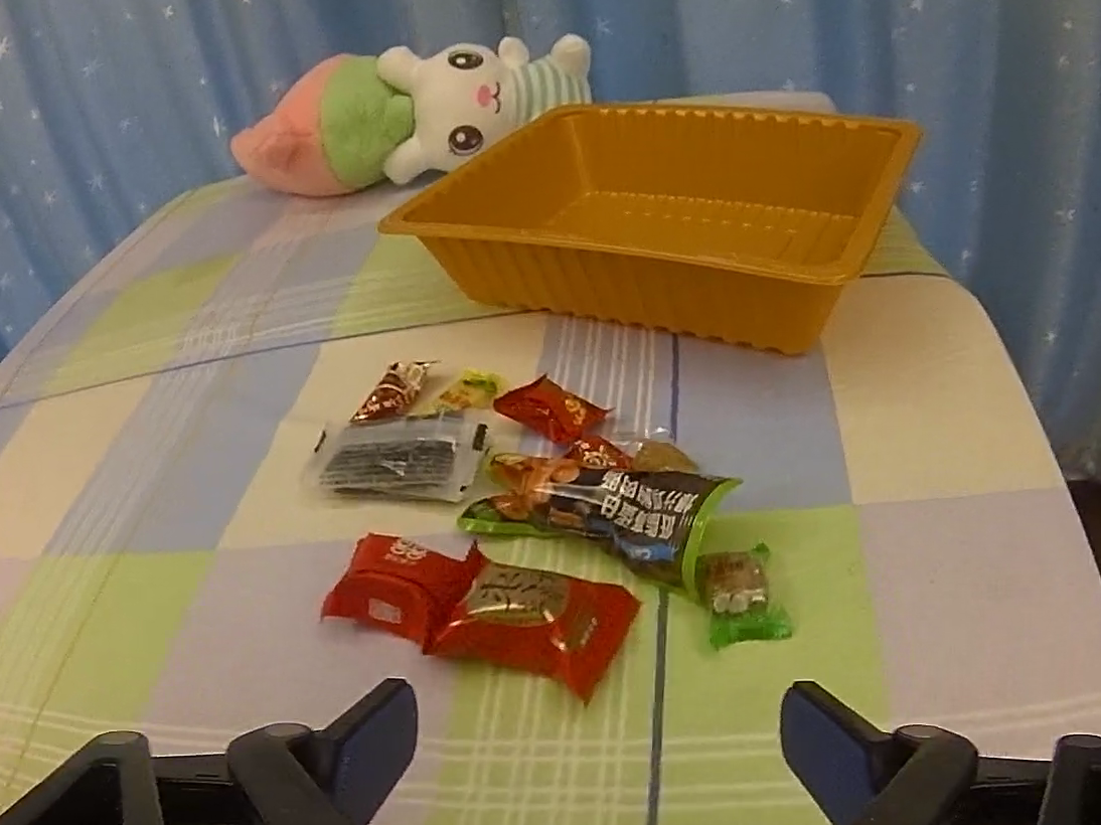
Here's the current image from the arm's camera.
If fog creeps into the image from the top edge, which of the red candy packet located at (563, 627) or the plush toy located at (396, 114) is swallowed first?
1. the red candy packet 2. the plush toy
2

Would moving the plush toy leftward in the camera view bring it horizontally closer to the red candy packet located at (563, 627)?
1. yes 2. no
2

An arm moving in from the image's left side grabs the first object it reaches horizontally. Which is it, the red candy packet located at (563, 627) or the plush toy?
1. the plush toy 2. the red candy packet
1

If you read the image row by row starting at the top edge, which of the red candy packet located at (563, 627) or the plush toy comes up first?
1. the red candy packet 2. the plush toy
2

